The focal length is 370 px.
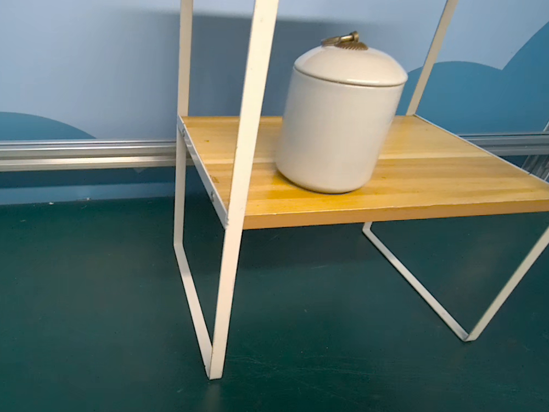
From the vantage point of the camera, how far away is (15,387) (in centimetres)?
25.7

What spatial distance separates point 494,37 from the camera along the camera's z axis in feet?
2.363

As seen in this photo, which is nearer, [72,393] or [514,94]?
[72,393]

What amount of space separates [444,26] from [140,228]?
401mm

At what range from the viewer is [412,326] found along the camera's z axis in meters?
0.433

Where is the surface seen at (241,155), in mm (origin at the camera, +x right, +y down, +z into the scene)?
(-21, -27, 223)

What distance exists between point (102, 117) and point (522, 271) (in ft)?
1.651

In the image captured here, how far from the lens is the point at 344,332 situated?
0.401m

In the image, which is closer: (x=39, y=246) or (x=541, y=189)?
(x=541, y=189)

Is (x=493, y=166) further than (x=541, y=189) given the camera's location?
Yes

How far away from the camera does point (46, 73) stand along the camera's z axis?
44.4 centimetres

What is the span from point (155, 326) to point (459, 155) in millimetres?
324

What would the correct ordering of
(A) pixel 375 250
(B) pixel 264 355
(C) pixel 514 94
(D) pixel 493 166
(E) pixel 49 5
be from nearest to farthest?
(B) pixel 264 355 < (D) pixel 493 166 < (E) pixel 49 5 < (A) pixel 375 250 < (C) pixel 514 94

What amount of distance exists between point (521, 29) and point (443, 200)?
0.554 m

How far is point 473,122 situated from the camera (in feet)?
2.606

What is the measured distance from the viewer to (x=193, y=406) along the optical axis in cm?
28.9

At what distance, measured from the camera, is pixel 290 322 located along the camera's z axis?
394 mm

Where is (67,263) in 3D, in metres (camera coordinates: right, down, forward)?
(-0.243, 0.062, 0.387)

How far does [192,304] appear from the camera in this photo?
377 millimetres

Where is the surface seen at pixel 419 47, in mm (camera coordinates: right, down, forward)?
(208, -222, 669)

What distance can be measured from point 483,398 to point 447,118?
0.505m

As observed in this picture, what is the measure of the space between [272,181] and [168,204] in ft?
0.923

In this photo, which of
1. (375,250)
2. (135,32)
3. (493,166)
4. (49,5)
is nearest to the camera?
(493,166)
